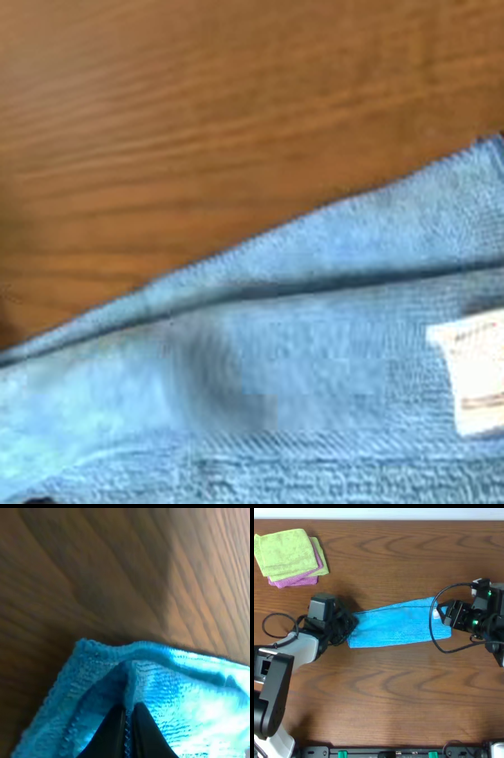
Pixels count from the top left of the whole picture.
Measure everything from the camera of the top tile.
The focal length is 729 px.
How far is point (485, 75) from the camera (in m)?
0.223
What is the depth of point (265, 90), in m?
0.269
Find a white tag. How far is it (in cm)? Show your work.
Pixel: (480, 373)
Opposite edges: (471, 317), (498, 428)
Span in pixels = sqrt((498 - 471)**2 + (428 - 317)**2) = 114 px
True span ~ 3.1 cm
Distance from the camera = focal length * true span / span in pixels = 729 * 3.1 / 114 = 19.8 cm
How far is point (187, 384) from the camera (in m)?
0.243
